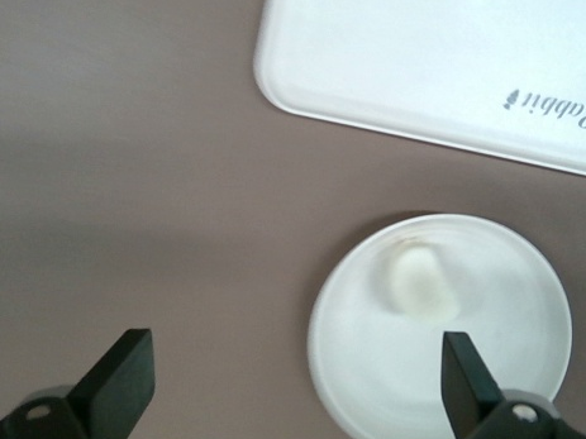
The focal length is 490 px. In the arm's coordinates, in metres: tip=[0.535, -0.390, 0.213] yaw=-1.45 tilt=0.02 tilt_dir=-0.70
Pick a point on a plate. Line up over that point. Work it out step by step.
Plate: at (376, 358)
Where the gripper would land: (312, 232)
Error right in the picture ~ 0.049 m
Error up in the picture ~ -0.104 m
Picture right, in the arm's axes = (cos(yaw), sin(yaw)) = (cos(-1.45), sin(-1.45)) = (0.121, -0.993)
Picture up, in the arm's axes = (-sin(yaw), cos(yaw)) = (0.993, 0.121)
Move = error right * picture right + error up * picture up = 0.049 * (0.121, -0.993) + (-0.104) * (0.993, 0.121) = (-0.097, -0.061) m
Target = tip + move = (0.535, -0.390) + (-0.097, -0.061) = (0.438, -0.451) m
Length of the move = sqrt((-0.097)**2 + (-0.061)**2) = 0.115 m
Lined up to begin with (within 0.02 m)? 0.115 >= 0.02, so no
